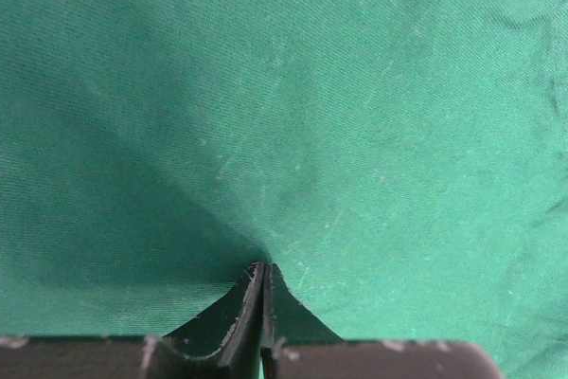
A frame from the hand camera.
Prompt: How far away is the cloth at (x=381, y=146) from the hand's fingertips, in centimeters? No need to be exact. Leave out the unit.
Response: 7

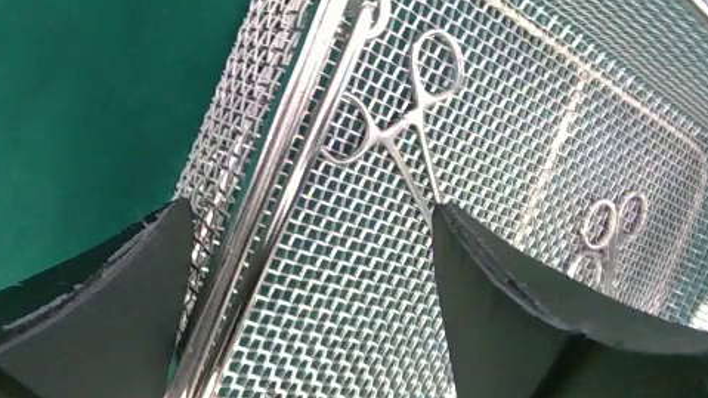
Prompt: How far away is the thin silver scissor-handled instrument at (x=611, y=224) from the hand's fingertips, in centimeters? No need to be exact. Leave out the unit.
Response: 22

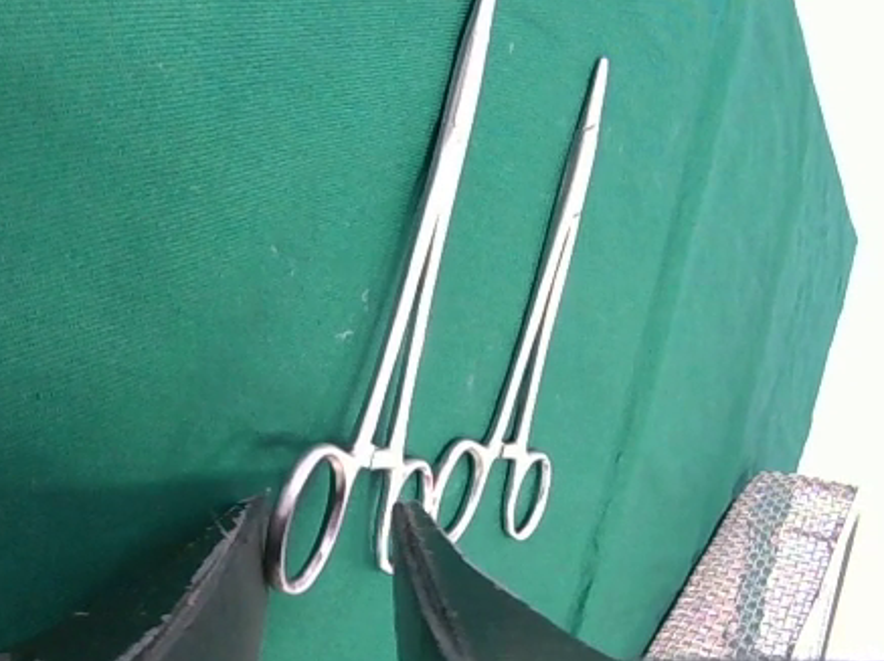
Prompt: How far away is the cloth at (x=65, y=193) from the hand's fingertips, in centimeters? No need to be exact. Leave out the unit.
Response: 7

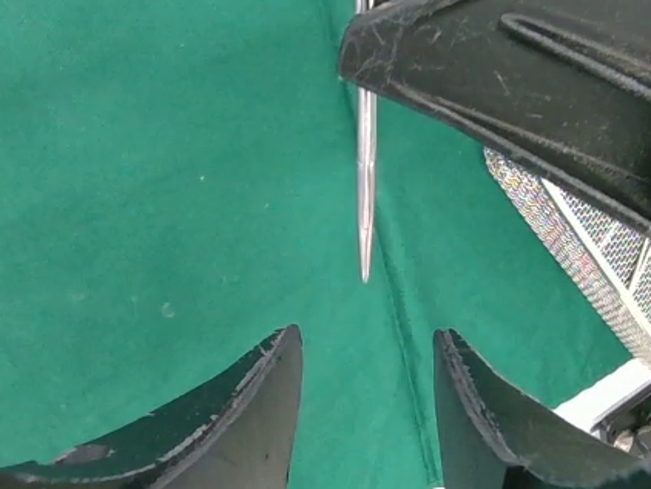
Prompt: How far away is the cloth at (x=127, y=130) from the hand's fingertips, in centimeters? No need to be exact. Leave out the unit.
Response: 22

